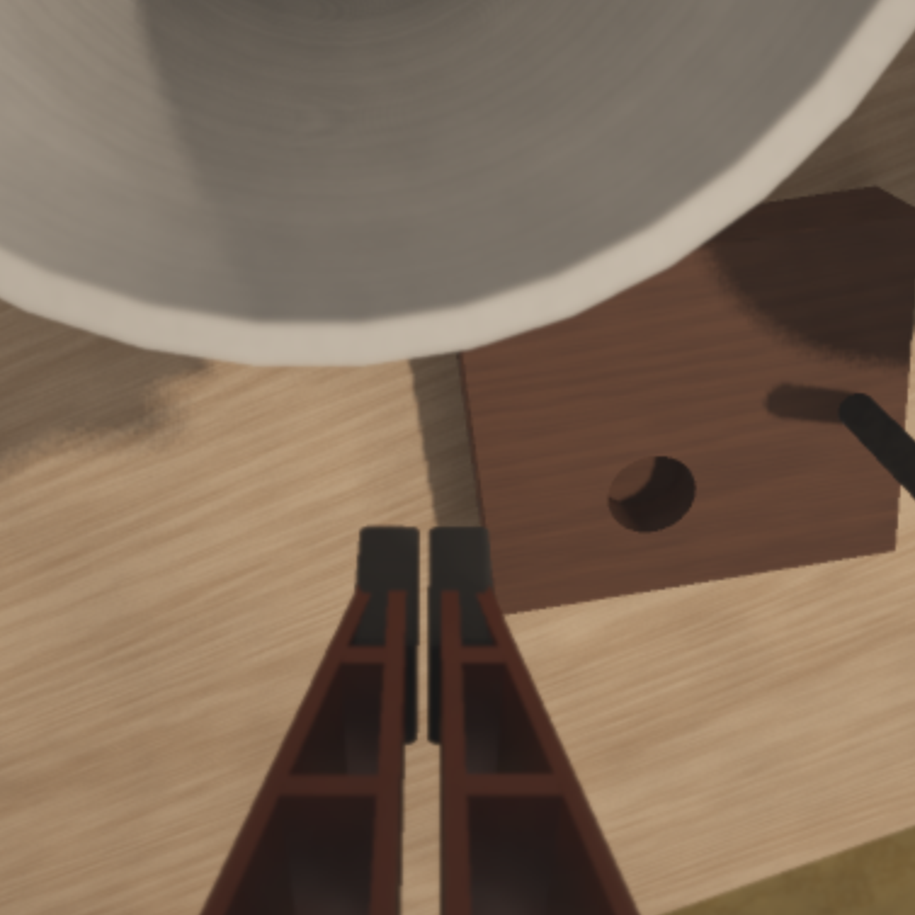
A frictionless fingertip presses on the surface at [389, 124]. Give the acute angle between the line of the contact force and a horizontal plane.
7°.
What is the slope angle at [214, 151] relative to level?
83°.
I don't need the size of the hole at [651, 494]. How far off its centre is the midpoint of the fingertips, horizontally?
2 inches.
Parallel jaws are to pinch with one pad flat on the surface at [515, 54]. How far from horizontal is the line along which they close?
7°.
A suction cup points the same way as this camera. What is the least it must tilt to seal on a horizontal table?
31°.
